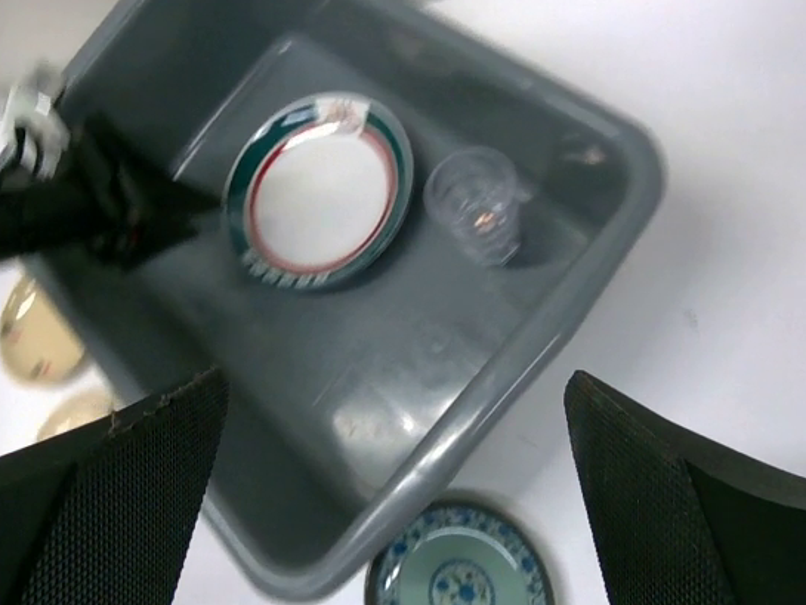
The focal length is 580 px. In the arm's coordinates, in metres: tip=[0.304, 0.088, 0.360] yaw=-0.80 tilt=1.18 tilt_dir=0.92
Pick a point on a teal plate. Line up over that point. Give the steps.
Teal plate: at (460, 595)
Where the gripper would land: (557, 443)
Offset right in the image: about -0.081 m
Offset up in the image: about -0.115 m
Image right, in the arm's axes = (cos(yaw), sin(yaw)) = (cos(-0.80), sin(-0.80)) = (0.697, -0.717)
Image up, in the arm's axes = (-sin(yaw), cos(yaw)) = (0.717, 0.697)
Move = offset right * image right + offset up * image up = -0.081 * (0.697, -0.717) + (-0.115) * (0.717, 0.697) = (-0.139, -0.022) m
Goal = tip + move = (0.304, 0.088) + (-0.139, -0.022) = (0.165, 0.066) m
Length of the move = sqrt((-0.139)^2 + (-0.022)^2) = 0.141 m
Lined up to begin with (within 0.02 m)? 0.141 >= 0.02, so no
